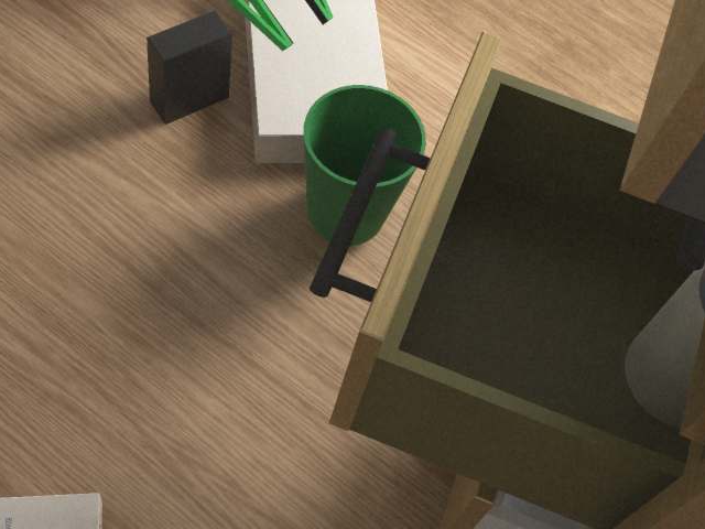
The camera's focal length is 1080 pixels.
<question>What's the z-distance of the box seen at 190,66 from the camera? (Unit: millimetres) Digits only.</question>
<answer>839</answer>
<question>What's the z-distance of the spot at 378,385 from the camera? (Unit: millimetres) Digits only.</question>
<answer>546</answer>
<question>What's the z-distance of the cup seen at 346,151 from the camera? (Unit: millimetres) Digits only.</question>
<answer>851</answer>
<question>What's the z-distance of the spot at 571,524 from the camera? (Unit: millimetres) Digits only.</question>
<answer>749</answer>
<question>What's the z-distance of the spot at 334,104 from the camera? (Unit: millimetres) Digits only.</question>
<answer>800</answer>
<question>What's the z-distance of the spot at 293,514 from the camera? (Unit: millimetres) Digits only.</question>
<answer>746</answer>
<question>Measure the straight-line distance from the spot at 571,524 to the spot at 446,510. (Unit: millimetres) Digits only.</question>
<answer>90</answer>
